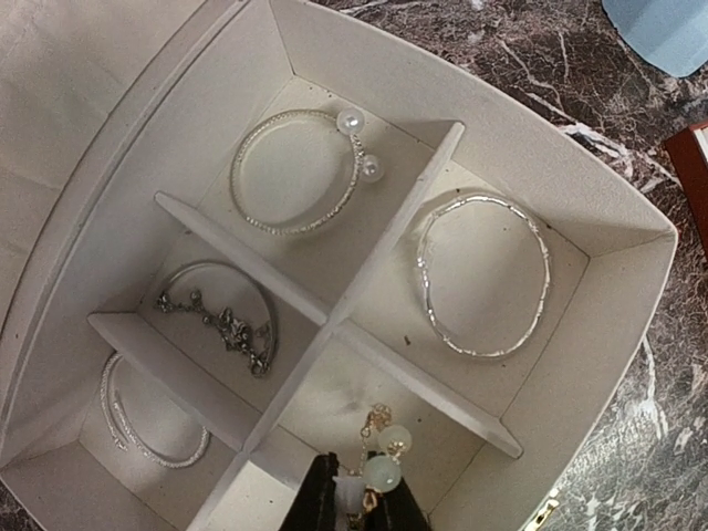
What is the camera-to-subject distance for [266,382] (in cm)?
15.0

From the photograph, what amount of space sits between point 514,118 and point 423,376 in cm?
9.3

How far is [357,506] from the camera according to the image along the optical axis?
2.75 inches

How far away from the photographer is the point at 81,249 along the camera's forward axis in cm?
10.9

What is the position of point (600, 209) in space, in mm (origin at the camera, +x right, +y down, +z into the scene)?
(89, -20, 111)

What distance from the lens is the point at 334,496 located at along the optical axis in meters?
0.07

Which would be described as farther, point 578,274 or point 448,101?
point 578,274

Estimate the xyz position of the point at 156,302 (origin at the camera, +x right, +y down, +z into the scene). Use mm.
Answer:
(-85, 16, 156)

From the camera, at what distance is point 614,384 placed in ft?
0.28

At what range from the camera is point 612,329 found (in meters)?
0.10

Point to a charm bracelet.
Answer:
(233, 325)

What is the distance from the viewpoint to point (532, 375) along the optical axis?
13.9cm

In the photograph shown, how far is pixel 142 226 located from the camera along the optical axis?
132 mm

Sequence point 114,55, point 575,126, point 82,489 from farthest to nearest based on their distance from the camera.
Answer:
point 575,126 → point 82,489 → point 114,55

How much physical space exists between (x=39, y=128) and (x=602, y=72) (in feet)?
0.86

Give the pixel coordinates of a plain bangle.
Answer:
(483, 354)

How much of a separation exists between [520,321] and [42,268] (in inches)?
7.27

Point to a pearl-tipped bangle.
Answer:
(352, 121)

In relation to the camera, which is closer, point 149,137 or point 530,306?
point 149,137

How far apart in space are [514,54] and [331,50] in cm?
10.7
